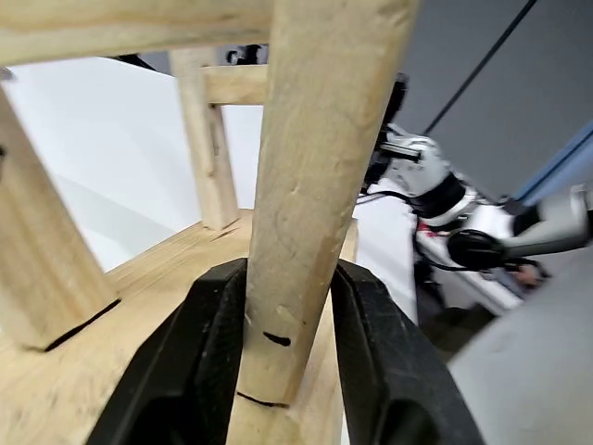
the point at (248, 263) distance from viewpoint = 0.08 m
the point at (163, 246) vs the point at (362, 312) farther = the point at (163, 246)
estimated depth of the point at (38, 374) = 0.10 m
farther item, the point at (270, 409) vs the point at (306, 15) = the point at (270, 409)
